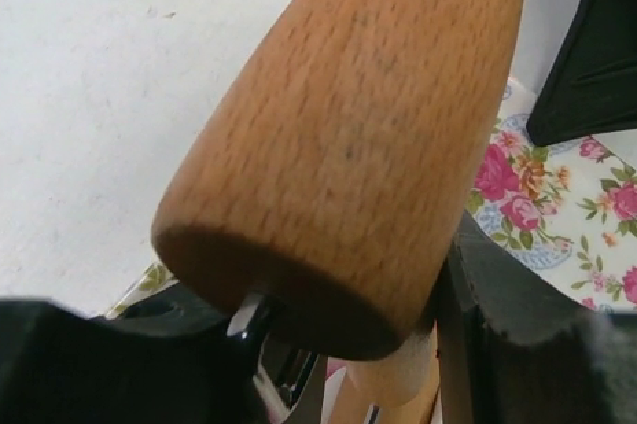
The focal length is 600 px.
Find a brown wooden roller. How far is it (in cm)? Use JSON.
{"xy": [308, 212], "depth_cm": 6.6}
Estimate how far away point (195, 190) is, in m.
0.07
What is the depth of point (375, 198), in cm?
6.8
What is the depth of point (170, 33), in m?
0.26
